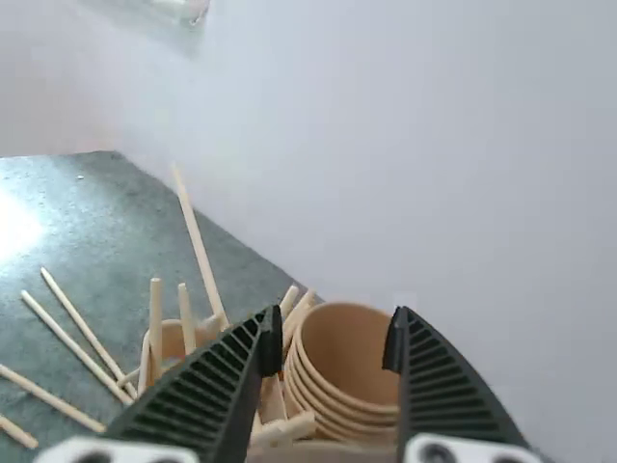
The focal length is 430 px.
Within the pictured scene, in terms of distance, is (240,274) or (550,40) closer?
(550,40)

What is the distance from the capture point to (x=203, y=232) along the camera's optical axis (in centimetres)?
60.1

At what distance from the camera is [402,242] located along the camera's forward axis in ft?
1.69

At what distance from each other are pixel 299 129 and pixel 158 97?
272 millimetres

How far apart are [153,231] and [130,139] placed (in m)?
0.27

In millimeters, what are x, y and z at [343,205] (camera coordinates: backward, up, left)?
(-549, 34, -35)

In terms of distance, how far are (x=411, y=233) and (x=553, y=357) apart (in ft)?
0.63

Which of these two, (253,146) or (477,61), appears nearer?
(477,61)

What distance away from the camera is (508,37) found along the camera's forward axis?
0.41m

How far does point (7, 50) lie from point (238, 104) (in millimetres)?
643

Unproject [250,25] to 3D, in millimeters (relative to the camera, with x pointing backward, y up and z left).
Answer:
(-558, 265, 85)

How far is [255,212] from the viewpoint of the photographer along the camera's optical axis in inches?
24.86

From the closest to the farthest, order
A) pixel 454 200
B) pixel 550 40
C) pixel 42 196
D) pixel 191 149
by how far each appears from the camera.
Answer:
pixel 550 40 → pixel 454 200 → pixel 42 196 → pixel 191 149

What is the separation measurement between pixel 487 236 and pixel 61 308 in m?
0.43

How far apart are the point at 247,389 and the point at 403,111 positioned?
1.414ft

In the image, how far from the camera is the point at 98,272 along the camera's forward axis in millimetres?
463

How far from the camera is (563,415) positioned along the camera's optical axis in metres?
0.44

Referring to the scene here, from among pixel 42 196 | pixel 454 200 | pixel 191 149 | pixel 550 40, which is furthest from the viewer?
pixel 191 149

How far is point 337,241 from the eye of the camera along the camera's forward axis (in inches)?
22.25

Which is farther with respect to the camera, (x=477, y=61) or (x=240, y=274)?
(x=240, y=274)

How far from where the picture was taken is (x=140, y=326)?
42.0 centimetres

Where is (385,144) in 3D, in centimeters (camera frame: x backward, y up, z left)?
(-50.2, 10.3, -7.9)

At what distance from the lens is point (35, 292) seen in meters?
0.41
